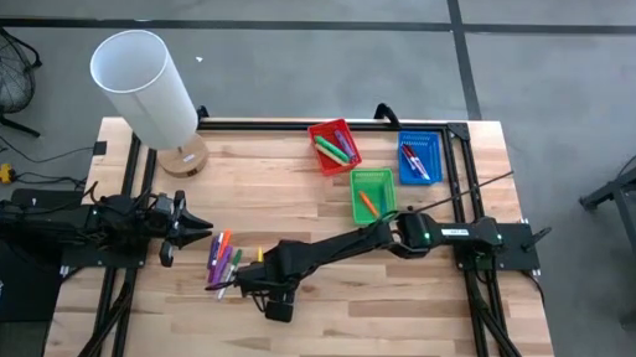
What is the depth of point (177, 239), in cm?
84.9
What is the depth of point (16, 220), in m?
0.841
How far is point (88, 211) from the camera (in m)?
0.857
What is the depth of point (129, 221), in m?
0.812
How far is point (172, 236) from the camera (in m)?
0.849
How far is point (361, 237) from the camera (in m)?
0.735
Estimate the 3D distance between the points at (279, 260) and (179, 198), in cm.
29.9
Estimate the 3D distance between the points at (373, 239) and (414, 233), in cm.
8.9
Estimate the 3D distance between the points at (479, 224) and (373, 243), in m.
0.324
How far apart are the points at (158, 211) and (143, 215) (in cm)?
7.5
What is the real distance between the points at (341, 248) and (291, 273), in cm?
10.6
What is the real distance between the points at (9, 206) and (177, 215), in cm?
35.4
